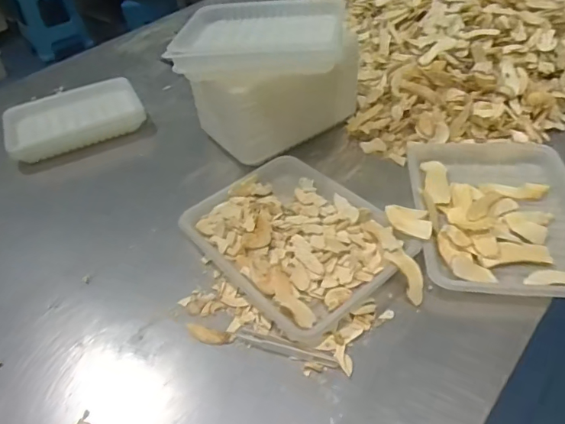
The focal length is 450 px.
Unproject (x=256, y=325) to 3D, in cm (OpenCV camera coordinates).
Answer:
(-2.9, 12.9, 51.8)

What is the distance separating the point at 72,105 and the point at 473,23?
705mm

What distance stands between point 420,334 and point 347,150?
0.333m

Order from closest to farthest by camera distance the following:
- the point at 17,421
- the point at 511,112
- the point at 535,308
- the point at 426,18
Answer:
the point at 17,421 < the point at 535,308 < the point at 511,112 < the point at 426,18

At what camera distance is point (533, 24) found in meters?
0.741

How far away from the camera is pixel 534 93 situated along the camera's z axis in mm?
717

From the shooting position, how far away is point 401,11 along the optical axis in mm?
846

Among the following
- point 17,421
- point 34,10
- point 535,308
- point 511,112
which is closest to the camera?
point 17,421

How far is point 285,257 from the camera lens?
0.568m

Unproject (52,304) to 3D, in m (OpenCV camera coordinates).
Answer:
(-0.283, 0.114, 0.554)

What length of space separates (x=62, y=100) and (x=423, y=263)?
2.233 feet

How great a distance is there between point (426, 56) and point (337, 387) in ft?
1.790

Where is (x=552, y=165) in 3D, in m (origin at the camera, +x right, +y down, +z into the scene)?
(0.378, -0.066, 0.647)

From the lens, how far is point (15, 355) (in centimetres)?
51.4

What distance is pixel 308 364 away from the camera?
1.577 ft

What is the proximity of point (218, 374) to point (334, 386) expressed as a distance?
0.120m

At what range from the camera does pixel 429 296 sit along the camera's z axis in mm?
529

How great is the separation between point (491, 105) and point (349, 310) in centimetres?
42.5

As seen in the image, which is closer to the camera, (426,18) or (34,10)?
(426,18)

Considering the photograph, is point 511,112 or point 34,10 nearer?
point 511,112

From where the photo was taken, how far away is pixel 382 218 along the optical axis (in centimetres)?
59.4

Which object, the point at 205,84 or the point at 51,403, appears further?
the point at 205,84

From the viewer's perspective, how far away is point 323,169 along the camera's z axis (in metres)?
0.705
